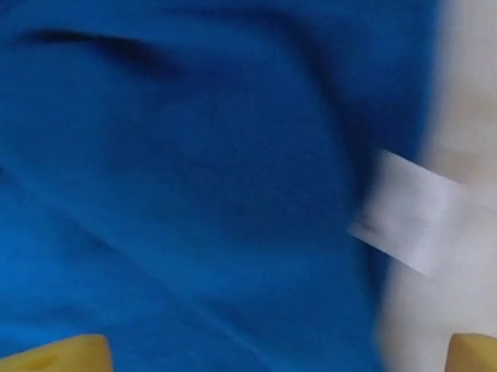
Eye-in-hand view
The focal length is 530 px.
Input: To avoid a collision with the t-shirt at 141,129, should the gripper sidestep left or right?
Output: right
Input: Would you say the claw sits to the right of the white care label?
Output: no
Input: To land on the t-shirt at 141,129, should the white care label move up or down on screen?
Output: up
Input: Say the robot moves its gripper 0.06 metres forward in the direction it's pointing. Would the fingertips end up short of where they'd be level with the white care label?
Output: yes
